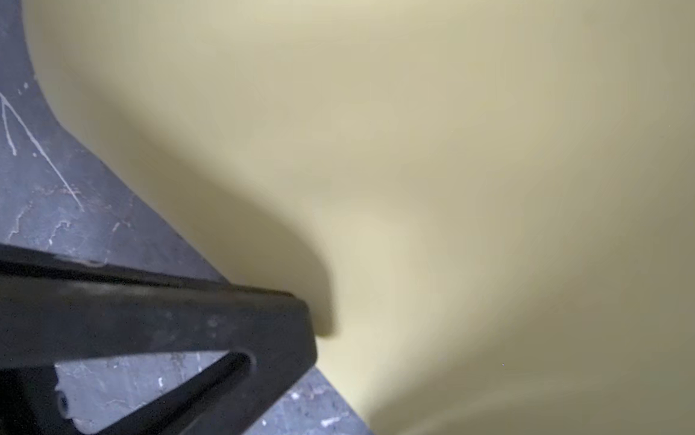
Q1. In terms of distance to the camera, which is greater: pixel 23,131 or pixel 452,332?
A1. pixel 23,131

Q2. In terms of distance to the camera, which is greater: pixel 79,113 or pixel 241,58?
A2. pixel 79,113

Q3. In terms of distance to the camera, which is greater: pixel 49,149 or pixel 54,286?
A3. pixel 49,149

